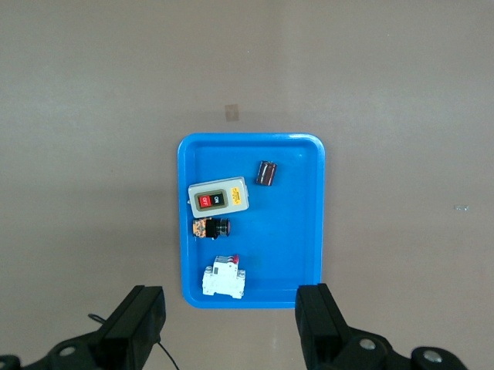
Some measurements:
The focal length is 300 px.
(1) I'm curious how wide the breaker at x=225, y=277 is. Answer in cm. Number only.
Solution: 8
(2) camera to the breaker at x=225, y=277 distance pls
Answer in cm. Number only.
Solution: 55
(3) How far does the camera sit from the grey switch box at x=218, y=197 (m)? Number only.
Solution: 0.51
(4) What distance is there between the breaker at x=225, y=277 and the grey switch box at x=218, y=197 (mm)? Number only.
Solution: 156
